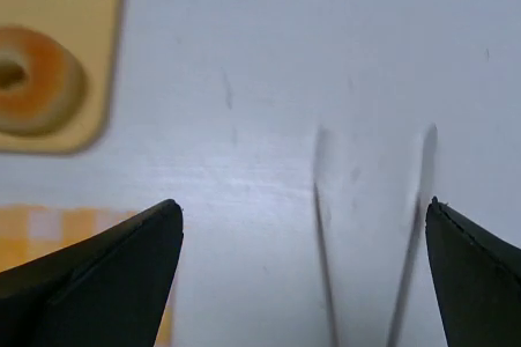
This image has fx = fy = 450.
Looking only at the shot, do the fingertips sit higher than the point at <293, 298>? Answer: Yep.
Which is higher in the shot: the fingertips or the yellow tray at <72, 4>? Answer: The yellow tray at <72, 4>.
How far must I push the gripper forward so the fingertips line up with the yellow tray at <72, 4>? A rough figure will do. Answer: Around 27 centimetres.
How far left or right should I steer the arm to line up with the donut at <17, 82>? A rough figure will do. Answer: 23 centimetres left.
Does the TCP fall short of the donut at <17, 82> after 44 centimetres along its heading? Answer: Nope.
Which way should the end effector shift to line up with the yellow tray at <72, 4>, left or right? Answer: Left.
